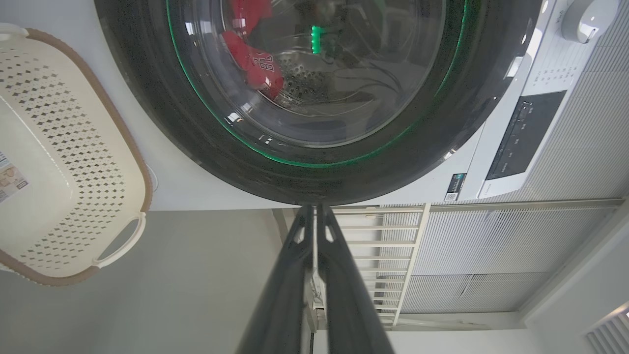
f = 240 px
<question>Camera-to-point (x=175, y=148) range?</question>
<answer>around 40.1 centimetres</answer>
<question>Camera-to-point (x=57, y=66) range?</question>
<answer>around 30.9 centimetres</answer>
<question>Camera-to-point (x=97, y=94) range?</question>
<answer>around 34.6 centimetres</answer>
